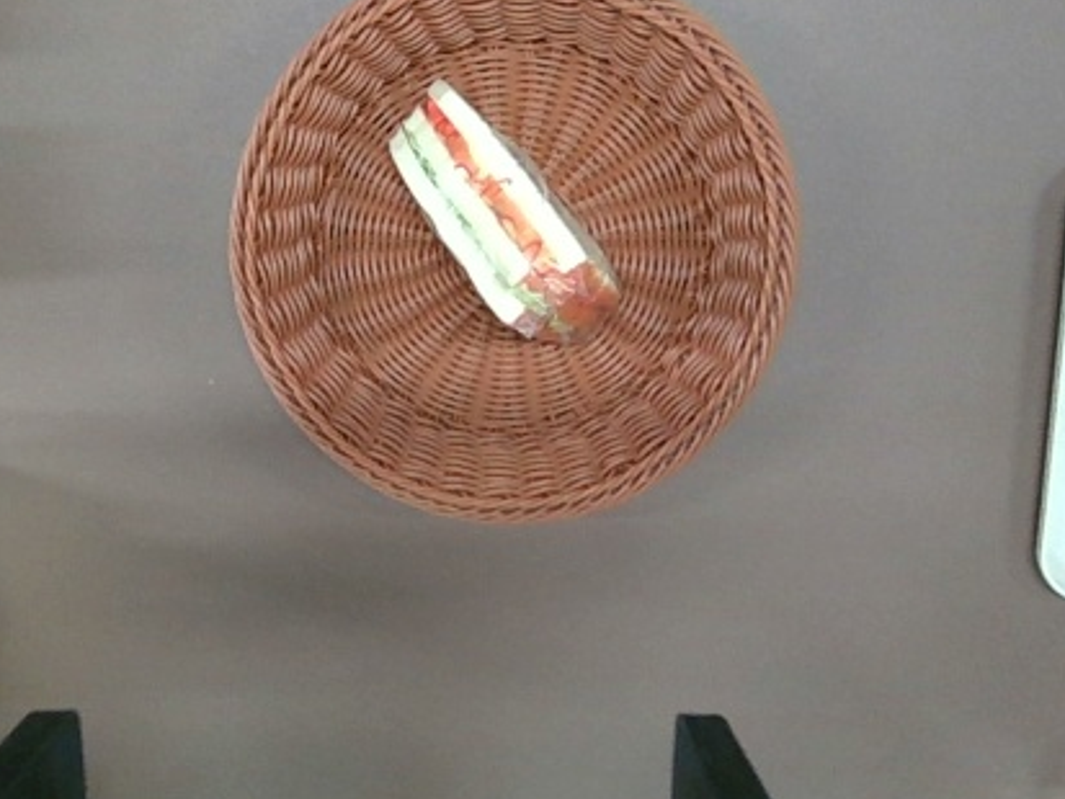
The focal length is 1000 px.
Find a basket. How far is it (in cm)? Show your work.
Position in the image: (328, 344)
Edge pixels: (312, 438), (717, 34)
Apparent size = sqrt((717 - 312)**2 + (438 - 34)**2) = 572 px
Physical size ~ 29.5 cm
Depth = focal length * physical size / apparent size = 1000 * 29.5 / 572 = 51.6 cm
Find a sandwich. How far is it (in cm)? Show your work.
Position in the image: (504, 210)
Edge pixels: (454, 254), (542, 182)
Apparent size = sqrt((542 - 454)**2 + (254 - 182)**2) = 114 px
Physical size ~ 5.3 cm
Depth = focal length * physical size / apparent size = 1000 * 5.3 / 114 = 46.5 cm
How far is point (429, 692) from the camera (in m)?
0.64
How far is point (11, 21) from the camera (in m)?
0.56
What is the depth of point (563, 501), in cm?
55.1
